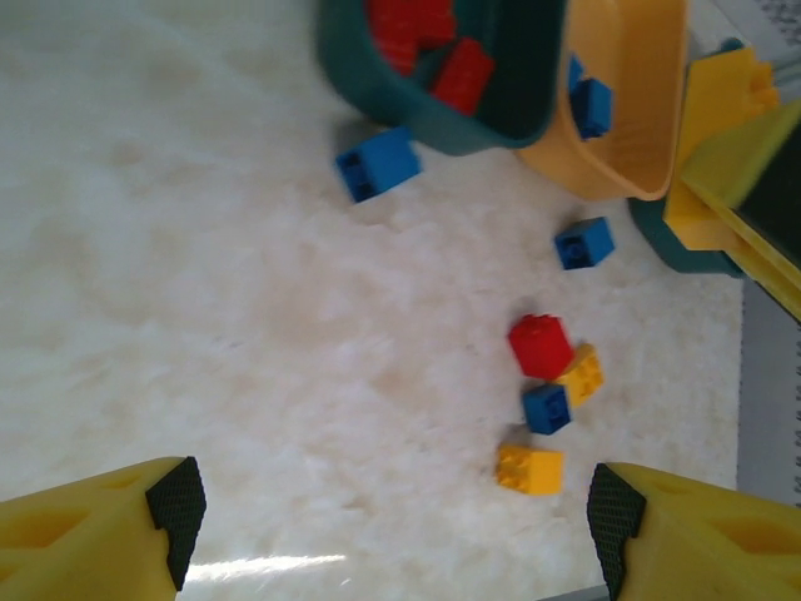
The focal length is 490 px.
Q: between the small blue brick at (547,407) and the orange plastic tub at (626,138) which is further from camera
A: the orange plastic tub
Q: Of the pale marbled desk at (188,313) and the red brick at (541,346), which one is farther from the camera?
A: the red brick
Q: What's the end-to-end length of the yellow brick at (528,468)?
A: 5 centimeters
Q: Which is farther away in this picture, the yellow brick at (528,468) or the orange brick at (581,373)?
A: the orange brick
